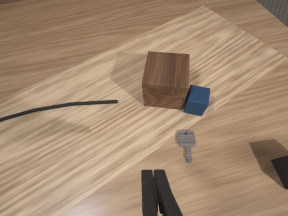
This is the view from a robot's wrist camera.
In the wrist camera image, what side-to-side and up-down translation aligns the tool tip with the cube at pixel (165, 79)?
Shift it 1.0 inches to the right and 3.1 inches up.

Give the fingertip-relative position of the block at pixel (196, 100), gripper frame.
Estimate: 2.6 inches to the right, 2.0 inches up and 3.7 inches forward.

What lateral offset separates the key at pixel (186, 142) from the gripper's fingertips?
2.2 inches to the right or so.

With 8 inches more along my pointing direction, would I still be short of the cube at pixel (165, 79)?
no

